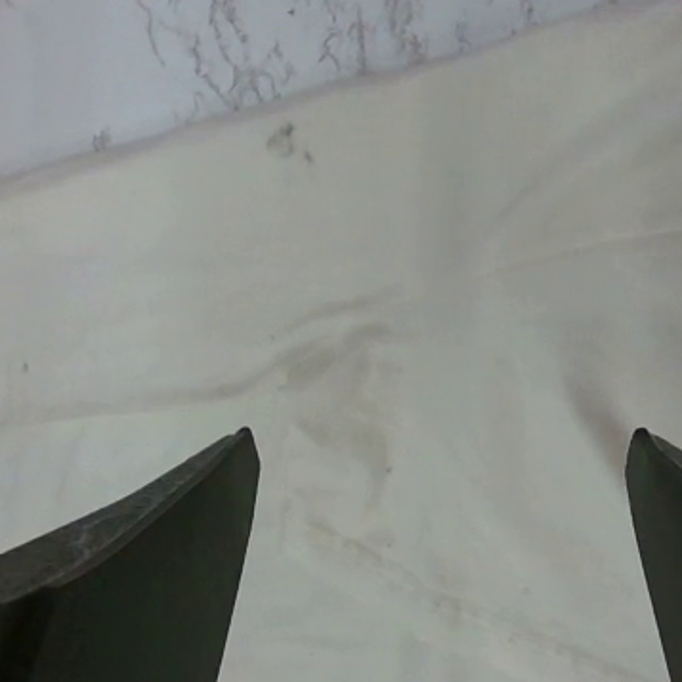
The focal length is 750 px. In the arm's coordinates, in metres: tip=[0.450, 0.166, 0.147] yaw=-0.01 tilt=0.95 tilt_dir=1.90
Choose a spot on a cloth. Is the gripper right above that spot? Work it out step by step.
Cloth: at (449, 276)
Spot straight below the gripper: (598, 409)
Offset right in the image ≈ -0.059 m
Offset up in the image ≈ 0.051 m
Image right, in the arm's axes = (cos(yaw), sin(yaw)) = (cos(-0.01), sin(-0.01)) = (1.000, -0.010)
Image up, in the arm's axes = (-sin(yaw), cos(yaw)) = (0.010, 1.000)
Move = offset right * image right + offset up * image up = -0.059 * (1.000, -0.010) + 0.051 * (0.010, 1.000) = (-0.058, 0.052) m
Target = tip + move = (0.450, 0.166) + (-0.058, 0.052) = (0.392, 0.218) m
Distance to move = sqrt((-0.058)^2 + 0.052^2) = 0.078 m
Lined up (within 0.02 m)? 0.078 >= 0.02, so no
